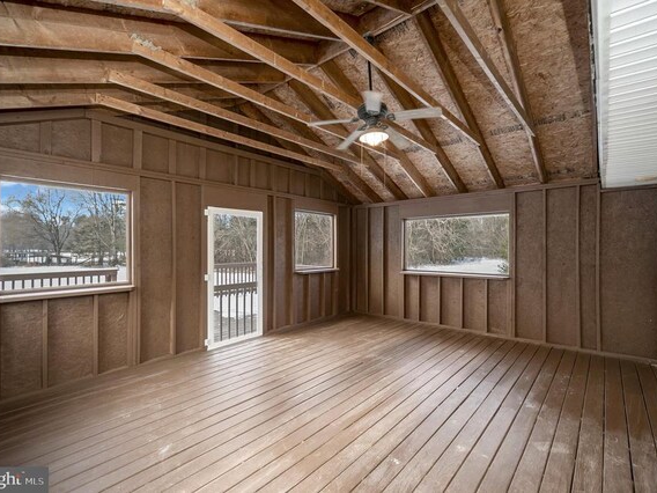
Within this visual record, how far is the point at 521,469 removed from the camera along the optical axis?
212 centimetres

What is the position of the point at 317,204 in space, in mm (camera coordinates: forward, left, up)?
(6512, 221, 900)

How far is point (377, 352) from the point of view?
457 centimetres

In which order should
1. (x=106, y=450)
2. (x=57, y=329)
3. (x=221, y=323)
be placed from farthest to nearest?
(x=221, y=323)
(x=57, y=329)
(x=106, y=450)

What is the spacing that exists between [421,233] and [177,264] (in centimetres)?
464

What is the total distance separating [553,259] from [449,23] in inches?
152

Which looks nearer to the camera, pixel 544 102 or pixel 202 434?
pixel 202 434

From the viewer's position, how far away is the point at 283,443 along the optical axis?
97.1 inches

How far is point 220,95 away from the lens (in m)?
4.05

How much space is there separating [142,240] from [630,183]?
662 cm

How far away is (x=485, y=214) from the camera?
18.0ft

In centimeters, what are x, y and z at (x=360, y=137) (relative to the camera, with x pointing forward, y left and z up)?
(332, -35, 119)

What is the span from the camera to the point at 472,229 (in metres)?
5.79

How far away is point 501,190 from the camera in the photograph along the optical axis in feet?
17.1

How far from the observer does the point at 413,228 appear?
259 inches

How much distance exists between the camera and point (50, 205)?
140 inches

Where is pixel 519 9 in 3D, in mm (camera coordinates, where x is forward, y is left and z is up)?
(2699, -1732, 2136)

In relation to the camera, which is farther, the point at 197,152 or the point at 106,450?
the point at 197,152

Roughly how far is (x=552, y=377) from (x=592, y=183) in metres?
2.93

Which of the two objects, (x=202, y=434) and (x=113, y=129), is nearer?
(x=202, y=434)

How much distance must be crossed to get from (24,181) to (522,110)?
542cm

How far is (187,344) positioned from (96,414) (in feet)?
5.43

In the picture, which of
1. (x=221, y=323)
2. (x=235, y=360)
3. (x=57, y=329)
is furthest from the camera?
(x=221, y=323)
